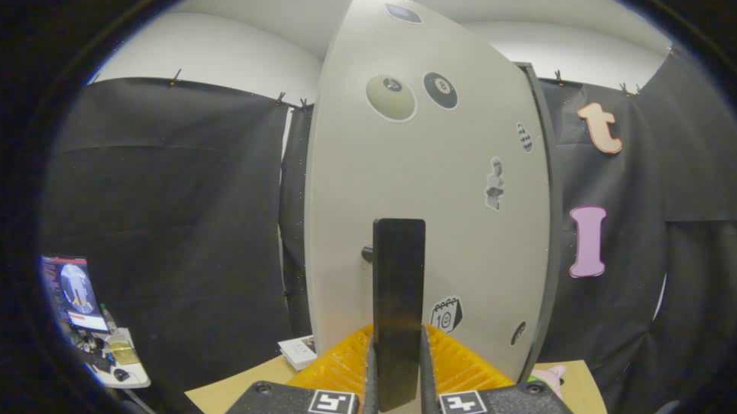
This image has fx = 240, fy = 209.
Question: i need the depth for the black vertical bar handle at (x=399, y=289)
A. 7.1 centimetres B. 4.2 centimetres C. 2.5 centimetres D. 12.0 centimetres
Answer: D

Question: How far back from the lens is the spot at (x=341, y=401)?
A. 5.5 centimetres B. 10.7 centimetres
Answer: A

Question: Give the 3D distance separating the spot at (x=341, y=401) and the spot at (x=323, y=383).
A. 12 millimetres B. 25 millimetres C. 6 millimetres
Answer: B

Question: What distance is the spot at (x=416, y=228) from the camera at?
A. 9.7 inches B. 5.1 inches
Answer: B

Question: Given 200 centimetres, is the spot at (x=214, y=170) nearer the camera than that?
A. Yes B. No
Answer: A

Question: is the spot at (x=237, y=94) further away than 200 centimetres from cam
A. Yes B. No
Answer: B

